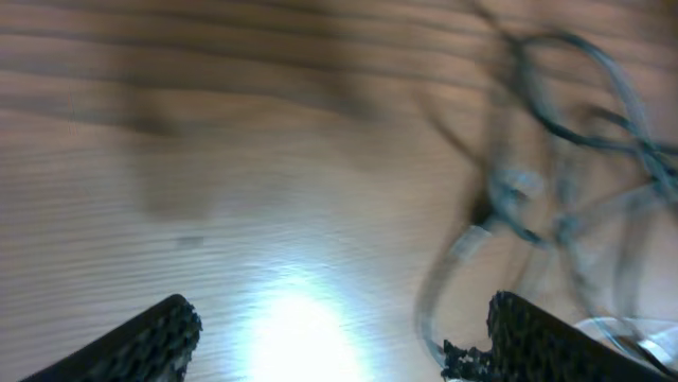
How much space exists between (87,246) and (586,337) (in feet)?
0.574

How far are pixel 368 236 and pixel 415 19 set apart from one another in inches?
4.42

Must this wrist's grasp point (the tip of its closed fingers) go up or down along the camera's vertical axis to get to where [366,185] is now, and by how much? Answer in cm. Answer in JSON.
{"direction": "up", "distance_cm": 3.7}

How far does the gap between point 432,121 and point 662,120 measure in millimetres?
180

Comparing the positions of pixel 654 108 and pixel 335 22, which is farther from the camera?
pixel 654 108

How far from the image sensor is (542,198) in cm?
21.4

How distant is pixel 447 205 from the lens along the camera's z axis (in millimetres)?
194

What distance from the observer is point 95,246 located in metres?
0.146

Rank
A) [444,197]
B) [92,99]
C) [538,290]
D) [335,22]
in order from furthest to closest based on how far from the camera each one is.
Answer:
[538,290] → [444,197] → [335,22] → [92,99]

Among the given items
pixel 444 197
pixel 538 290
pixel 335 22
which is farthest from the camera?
pixel 538 290

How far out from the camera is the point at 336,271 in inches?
7.12

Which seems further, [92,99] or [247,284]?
[247,284]

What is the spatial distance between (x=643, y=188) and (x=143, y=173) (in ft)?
1.022

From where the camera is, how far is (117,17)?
0.135 meters

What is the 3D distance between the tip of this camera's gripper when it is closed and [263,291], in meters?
0.086

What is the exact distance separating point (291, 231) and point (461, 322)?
0.401ft

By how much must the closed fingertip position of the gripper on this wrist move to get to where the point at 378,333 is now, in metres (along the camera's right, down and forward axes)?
(0.022, 0.047, 0.099)

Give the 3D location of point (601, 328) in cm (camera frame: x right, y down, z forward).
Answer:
(19.1, 10.0, 25.0)

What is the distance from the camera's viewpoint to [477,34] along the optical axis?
0.182m

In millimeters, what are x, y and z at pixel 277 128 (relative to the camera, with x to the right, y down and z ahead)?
(-30, -29, 160)

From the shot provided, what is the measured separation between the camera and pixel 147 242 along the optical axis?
0.152 metres

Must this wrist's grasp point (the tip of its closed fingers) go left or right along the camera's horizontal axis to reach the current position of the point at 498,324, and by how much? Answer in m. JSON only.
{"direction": "right", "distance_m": 0.046}

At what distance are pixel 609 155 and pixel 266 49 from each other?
0.226m

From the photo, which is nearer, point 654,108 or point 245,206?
point 245,206

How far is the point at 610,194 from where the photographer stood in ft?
0.758

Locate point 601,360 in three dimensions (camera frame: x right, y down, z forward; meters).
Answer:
(0.047, 0.031, 0.062)

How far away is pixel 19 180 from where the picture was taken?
0.134 metres
